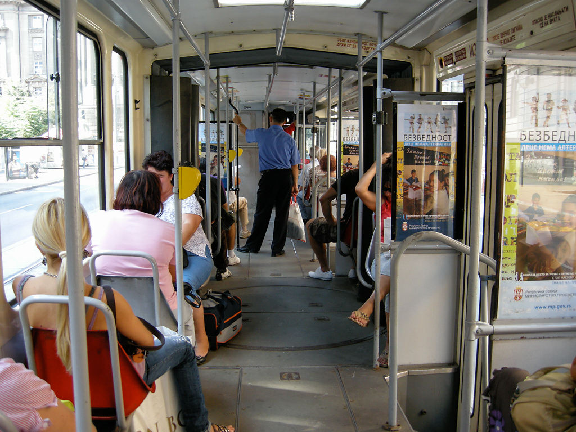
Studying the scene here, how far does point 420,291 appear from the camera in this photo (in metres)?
3.25

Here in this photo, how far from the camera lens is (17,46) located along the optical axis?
2.57m

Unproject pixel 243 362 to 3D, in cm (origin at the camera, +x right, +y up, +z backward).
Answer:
(-32, -106, -371)

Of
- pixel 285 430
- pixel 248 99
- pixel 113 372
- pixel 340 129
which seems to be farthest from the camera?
pixel 248 99

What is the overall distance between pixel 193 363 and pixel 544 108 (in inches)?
80.6

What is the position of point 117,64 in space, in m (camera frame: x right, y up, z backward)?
(-1.48, 1.32, -4.45)

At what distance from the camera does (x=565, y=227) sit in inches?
89.0

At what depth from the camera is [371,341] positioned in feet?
13.5

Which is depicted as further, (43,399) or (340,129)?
(340,129)

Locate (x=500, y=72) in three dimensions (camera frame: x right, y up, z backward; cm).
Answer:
(120, 81, -288)

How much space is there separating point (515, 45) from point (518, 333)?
1.68 m

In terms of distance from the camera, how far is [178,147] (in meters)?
2.76

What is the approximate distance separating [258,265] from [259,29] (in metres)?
2.94

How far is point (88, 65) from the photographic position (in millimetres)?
3816

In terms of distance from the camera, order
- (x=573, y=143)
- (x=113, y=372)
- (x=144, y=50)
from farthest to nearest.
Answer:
1. (x=144, y=50)
2. (x=573, y=143)
3. (x=113, y=372)

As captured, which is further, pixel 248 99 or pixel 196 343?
pixel 248 99

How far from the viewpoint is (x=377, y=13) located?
3.94 meters

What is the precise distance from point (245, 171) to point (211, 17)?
7953 millimetres

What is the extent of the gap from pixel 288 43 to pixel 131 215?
8.55 ft

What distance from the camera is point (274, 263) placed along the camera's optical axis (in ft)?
21.8

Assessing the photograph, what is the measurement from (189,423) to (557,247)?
196 centimetres

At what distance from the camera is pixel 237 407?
10.1 feet

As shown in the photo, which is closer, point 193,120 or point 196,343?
point 196,343
